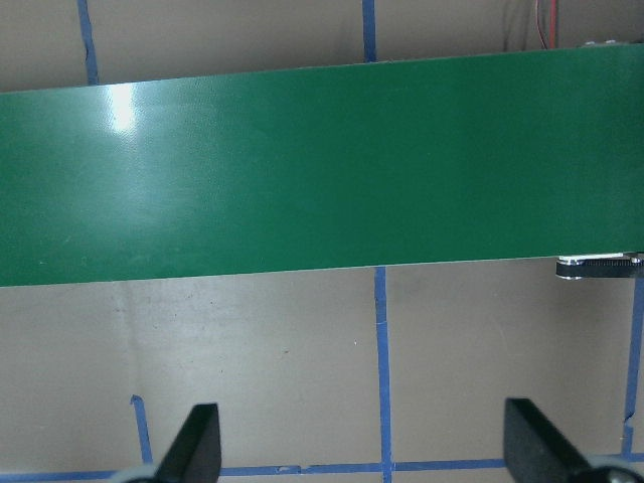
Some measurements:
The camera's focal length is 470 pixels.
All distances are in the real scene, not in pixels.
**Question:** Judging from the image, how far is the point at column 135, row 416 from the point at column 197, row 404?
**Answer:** Taking depth into account, the point at column 135, row 416 and the point at column 197, row 404 are 6.7 cm apart.

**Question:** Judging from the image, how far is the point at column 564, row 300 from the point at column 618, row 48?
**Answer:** Taking depth into account, the point at column 564, row 300 and the point at column 618, row 48 are 22.1 cm apart.

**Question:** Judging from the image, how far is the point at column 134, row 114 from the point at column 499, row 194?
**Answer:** Taking depth into account, the point at column 134, row 114 and the point at column 499, row 194 are 27.4 cm apart.

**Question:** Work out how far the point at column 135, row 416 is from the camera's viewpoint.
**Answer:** The point at column 135, row 416 is at a depth of 47.6 cm.

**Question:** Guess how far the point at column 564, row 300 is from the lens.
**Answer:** Seen from the camera, the point at column 564, row 300 lies at a depth of 43.5 cm.

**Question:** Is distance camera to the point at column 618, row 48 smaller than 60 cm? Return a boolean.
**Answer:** true

